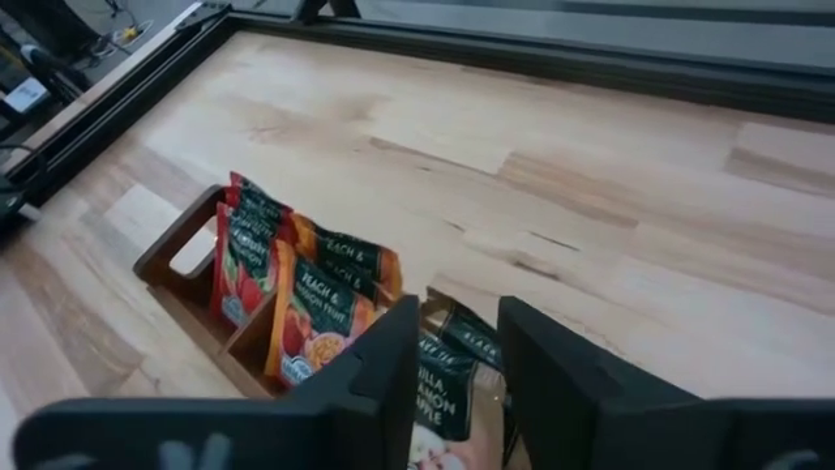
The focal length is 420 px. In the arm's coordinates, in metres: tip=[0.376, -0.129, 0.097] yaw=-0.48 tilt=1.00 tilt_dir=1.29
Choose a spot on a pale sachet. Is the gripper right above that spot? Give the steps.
Pale sachet: pixel (444, 381)
Where the gripper would land: (489, 366)
Gap right in the picture ≈ -0.016 m
Gap up in the picture ≈ -0.004 m
Picture right, in the arm's axes = (cos(yaw), sin(yaw)) = (cos(-0.48), sin(-0.48)) = (0.887, -0.462)
Picture up, in the arm's axes = (-sin(yaw), cos(yaw)) = (0.462, 0.887)
Move = gap right × picture right + gap up × picture up = -0.016 × (0.887, -0.462) + (-0.004) × (0.462, 0.887) = (-0.016, 0.004) m
Target = tip + move = (0.376, -0.129) + (-0.016, 0.004) = (0.360, -0.125) m
Distance to move = √((-0.016)² + 0.004²) = 0.016 m
Lined up (within 0.02 m)? 0.016 < 0.02, so yes
